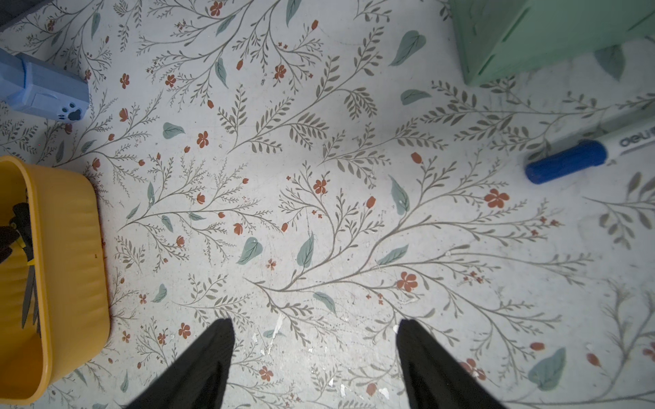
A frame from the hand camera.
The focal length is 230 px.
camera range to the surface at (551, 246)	0.17 meters.
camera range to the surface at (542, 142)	0.17 meters.
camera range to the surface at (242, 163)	0.24 meters.
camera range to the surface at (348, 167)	0.21 meters.
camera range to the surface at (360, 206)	0.21 meters.
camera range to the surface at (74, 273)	0.26 meters.
